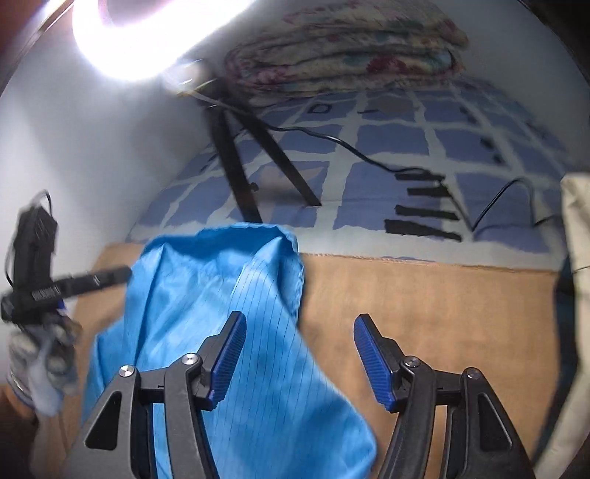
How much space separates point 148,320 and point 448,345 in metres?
0.263

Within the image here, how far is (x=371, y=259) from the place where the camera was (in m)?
0.188

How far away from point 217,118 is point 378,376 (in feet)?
0.742

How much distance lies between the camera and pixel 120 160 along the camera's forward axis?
379mm

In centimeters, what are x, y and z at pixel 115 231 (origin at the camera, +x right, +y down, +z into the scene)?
(-42.4, -4.4, 40.4)

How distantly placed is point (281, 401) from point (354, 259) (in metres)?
0.128

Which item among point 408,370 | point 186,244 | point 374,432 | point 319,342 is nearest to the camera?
point 408,370

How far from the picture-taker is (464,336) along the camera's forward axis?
4.78 inches

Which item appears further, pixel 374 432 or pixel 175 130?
pixel 175 130

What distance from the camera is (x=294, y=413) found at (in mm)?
114

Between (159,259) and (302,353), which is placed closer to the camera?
(302,353)

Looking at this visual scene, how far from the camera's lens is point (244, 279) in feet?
0.502

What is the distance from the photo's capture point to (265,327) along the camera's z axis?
13.8 centimetres

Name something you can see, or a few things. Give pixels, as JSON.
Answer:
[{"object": "trailing cable", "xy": [350, 147]}]

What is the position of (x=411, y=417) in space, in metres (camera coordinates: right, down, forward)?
(0.033, 0.048, 0.045)

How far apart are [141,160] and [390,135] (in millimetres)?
551

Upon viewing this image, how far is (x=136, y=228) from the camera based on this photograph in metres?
0.428

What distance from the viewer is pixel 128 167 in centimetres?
40.2
